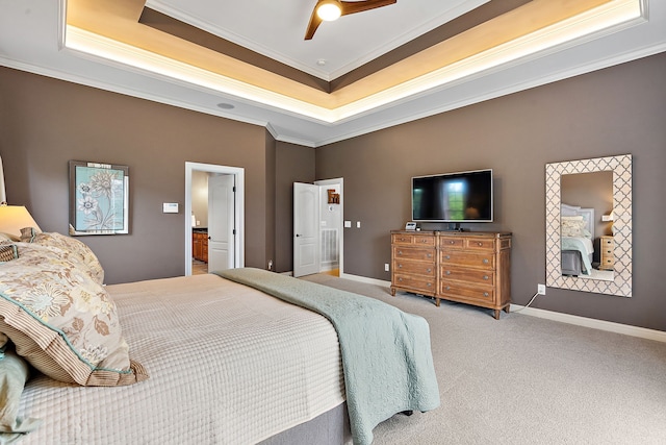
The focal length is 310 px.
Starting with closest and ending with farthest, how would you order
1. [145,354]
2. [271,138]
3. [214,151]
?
[145,354] → [214,151] → [271,138]

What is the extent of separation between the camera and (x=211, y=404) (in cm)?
109

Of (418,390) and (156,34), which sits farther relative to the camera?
(156,34)

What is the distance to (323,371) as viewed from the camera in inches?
55.9

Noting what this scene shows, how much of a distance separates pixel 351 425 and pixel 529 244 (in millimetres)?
3408

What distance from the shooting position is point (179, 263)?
441cm

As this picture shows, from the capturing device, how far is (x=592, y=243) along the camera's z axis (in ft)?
11.0

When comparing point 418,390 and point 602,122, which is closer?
point 418,390

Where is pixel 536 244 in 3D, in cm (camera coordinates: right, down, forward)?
(248, 27, 378)

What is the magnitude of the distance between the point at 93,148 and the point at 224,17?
223 centimetres

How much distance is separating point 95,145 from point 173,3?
1950 mm

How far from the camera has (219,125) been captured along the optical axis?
4812mm

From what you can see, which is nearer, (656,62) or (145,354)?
(145,354)

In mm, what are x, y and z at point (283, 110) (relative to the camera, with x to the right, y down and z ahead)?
(-756, -1704, 4742)

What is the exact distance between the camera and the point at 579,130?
3.46 m

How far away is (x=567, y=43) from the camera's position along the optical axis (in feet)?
9.92

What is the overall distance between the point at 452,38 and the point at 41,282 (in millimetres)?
3883

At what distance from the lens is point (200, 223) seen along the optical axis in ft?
30.0

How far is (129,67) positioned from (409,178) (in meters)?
4.02

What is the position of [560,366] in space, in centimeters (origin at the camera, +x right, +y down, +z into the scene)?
(184, 116, 250)

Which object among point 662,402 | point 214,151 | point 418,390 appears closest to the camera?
point 418,390

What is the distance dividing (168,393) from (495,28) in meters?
4.02

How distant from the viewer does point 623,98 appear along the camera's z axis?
10.5 ft
